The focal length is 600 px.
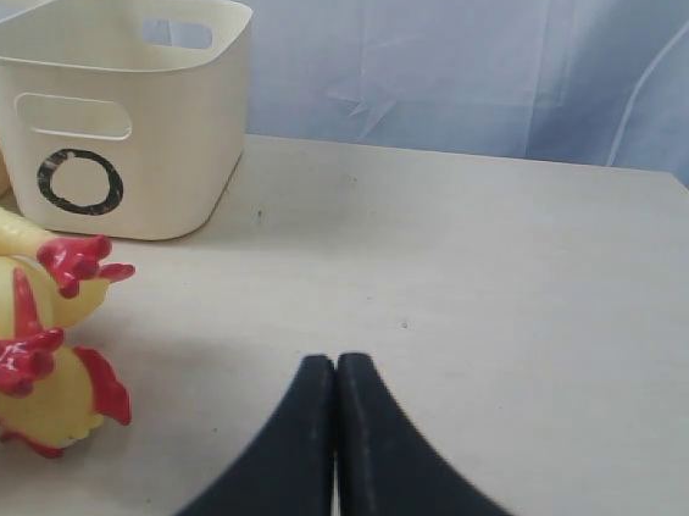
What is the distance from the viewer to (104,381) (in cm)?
30.3

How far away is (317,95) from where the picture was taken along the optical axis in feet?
2.572

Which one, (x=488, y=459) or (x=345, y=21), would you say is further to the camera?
(x=345, y=21)

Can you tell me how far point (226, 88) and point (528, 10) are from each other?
407 mm

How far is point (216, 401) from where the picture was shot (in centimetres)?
35.9

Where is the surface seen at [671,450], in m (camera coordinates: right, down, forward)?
(0.188, 0.111, 0.357)

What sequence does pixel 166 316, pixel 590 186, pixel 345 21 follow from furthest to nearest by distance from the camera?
pixel 345 21
pixel 590 186
pixel 166 316

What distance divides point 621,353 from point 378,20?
486mm

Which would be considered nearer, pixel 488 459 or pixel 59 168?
pixel 488 459

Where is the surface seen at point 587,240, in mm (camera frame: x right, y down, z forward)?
(218, -16, 548)

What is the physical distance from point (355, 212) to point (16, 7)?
39.8 centimetres

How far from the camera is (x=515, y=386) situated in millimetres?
389

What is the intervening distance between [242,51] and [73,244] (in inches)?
11.03

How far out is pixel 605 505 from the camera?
0.324 metres

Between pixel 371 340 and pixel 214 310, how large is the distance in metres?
0.113

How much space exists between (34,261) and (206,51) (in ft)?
1.244

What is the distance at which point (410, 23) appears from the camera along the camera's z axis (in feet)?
2.361

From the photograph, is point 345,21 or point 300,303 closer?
point 300,303

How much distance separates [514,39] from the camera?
0.718 m

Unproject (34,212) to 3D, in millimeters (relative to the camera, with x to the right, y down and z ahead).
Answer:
(-239, -35, 463)

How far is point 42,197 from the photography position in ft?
1.490

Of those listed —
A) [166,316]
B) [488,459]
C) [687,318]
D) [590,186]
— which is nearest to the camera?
[488,459]

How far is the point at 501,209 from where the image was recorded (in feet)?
1.911
